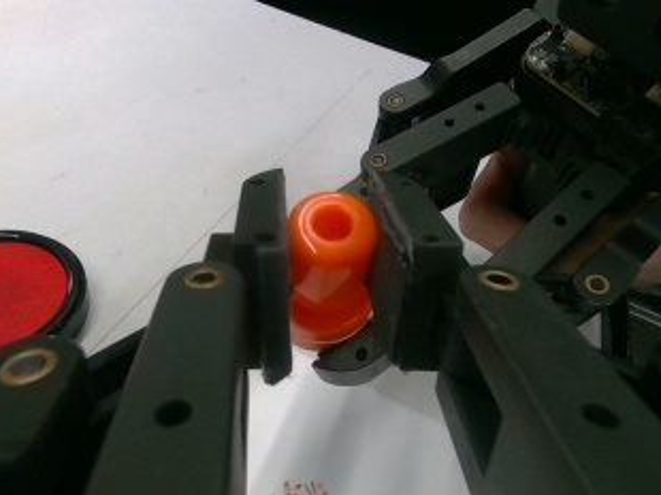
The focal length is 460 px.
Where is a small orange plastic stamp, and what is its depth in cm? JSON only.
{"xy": [333, 231], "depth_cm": 9.9}
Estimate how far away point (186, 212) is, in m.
0.24
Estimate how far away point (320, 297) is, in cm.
9.9
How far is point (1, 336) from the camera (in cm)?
16.5
